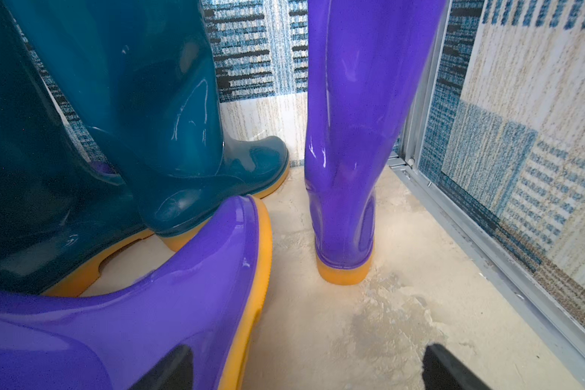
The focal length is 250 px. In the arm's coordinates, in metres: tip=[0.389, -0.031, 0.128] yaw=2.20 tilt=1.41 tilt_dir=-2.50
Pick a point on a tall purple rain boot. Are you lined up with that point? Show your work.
Tall purple rain boot: at (371, 36)
Going straight down, the gripper lands: below the picture
Gap right in the picture ≈ 0.038 m
Gap up in the picture ≈ 0.116 m
Picture right, in the arm's axes = (cos(yaw), sin(yaw)) = (cos(2.20), sin(2.20)) = (-0.589, 0.808)
Picture up, in the arm's axes = (-sin(yaw), cos(yaw)) = (-0.808, -0.589)
Move = gap right · picture right + gap up · picture up = 0.038 · (-0.589, 0.808) + 0.116 · (-0.808, -0.589) = (-0.116, -0.038) m
New position = tip + move = (0.389, -0.031) + (-0.116, -0.038) = (0.273, -0.069) m
Length of the move = √((-0.116)² + (-0.038)²) = 0.122 m
Lined up (within 0.02 m)? 0.122 ≥ 0.02, so no
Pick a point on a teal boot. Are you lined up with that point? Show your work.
Teal boot: at (124, 50)
Going straight down, the gripper lands: below the picture
Gap right in the picture ≈ -0.142 m
Gap up in the picture ≈ 0.184 m
Picture right, in the arm's axes = (cos(yaw), sin(yaw)) = (cos(2.20), sin(2.20)) = (-0.589, 0.808)
Picture up, in the arm's axes = (-sin(yaw), cos(yaw)) = (-0.808, -0.589)
Move = gap right · picture right + gap up · picture up = -0.142 · (-0.589, 0.808) + 0.184 · (-0.808, -0.589) = (-0.065, -0.223) m
New position = tip + move = (0.389, -0.031) + (-0.065, -0.223) = (0.324, -0.254) m
Length of the move = √((-0.065)² + (-0.223)²) = 0.232 m
Lined up (within 0.02 m)? 0.232 ≥ 0.02, so no
